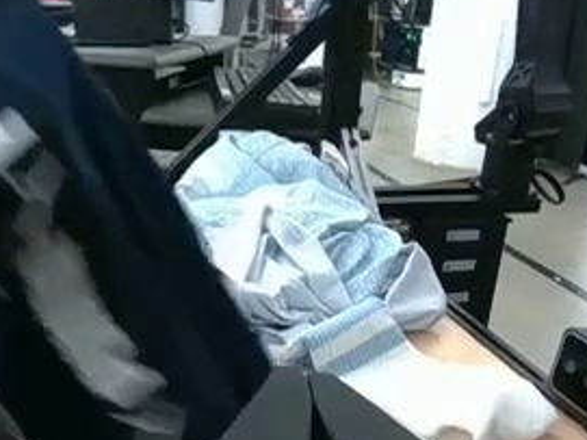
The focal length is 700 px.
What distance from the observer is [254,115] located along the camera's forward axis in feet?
3.414

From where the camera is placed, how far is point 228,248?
0.625 metres

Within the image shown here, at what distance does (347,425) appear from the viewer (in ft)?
0.277

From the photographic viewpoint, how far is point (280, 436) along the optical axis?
80mm

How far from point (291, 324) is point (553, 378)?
0.200m

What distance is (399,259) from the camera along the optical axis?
24.86 inches

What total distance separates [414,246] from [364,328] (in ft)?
0.361

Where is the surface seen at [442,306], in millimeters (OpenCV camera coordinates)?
(133, 79, 639)

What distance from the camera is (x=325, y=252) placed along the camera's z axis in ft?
2.107

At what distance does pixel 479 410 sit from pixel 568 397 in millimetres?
93

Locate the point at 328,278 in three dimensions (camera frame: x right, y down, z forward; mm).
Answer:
(29, 51, 607)

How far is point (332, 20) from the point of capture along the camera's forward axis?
2.922ft

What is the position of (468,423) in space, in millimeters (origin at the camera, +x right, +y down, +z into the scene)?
(106, 125, 428)

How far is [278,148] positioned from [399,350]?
389 millimetres

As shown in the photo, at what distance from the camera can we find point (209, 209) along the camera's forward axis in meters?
0.779

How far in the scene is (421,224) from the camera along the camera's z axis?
3.205ft
